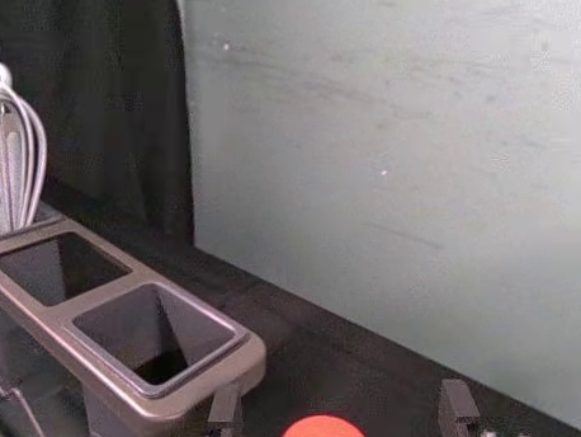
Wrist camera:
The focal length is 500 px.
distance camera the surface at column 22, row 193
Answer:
approximately 11.1 inches
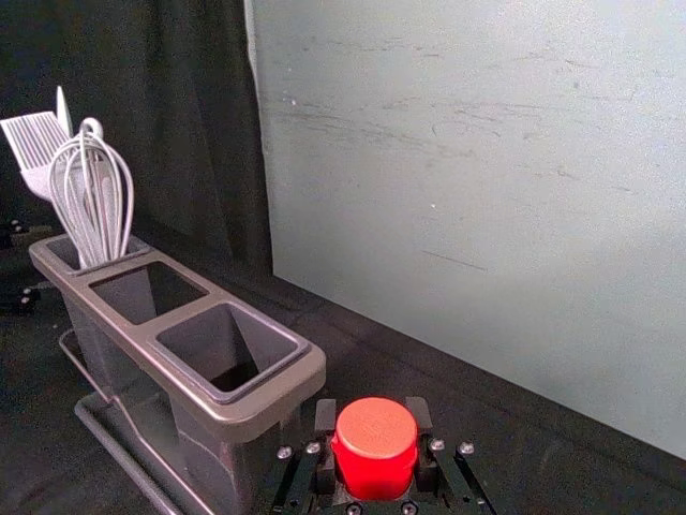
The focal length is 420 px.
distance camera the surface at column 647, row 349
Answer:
approximately 24.0 inches
